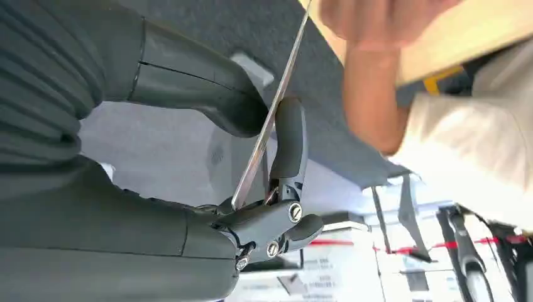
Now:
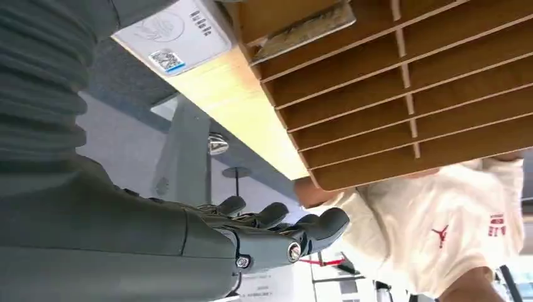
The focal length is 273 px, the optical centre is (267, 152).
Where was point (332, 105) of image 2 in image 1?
out of view
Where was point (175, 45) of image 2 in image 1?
out of view
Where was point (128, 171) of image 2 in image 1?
[187, 155]
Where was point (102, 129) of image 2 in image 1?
[159, 109]
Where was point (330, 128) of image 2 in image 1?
out of view
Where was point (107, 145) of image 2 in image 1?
[165, 126]
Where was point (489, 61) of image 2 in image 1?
out of view
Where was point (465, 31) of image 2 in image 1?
out of view
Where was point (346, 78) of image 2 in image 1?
out of view
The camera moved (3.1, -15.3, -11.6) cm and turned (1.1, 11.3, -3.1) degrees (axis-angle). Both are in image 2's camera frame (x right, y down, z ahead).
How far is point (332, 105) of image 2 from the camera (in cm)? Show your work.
Same point in image 1: out of view, so can't triangulate
Depth by eye ~ 22.3 cm
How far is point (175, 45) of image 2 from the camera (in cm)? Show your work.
Same point in image 1: out of view, so can't triangulate
Depth by eye ~ 22.8 cm
